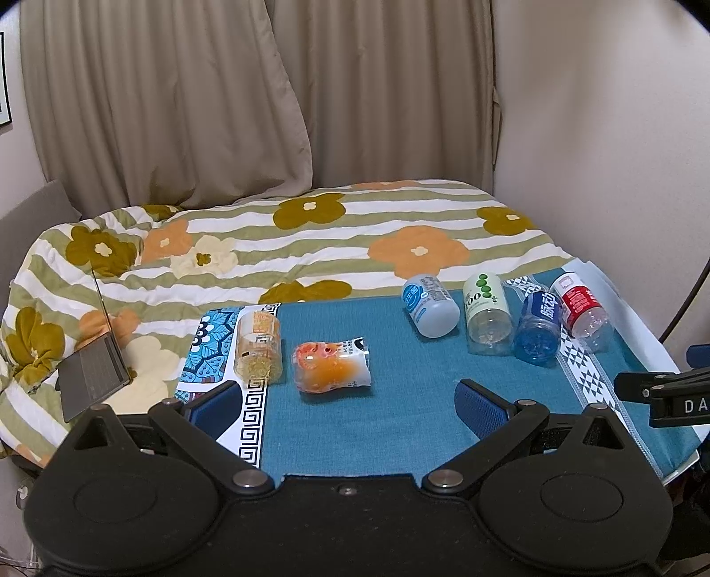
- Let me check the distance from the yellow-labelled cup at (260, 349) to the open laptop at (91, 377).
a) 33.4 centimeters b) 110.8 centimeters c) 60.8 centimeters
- c)
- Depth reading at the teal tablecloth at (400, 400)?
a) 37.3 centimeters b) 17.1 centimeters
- a)
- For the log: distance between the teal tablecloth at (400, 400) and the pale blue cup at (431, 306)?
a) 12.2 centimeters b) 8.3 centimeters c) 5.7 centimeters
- a)
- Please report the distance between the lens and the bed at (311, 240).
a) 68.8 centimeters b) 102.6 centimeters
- b)
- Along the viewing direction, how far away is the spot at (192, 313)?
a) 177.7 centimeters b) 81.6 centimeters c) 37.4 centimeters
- b)
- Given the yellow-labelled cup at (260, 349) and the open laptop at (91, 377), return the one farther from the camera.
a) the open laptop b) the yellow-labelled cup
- a)
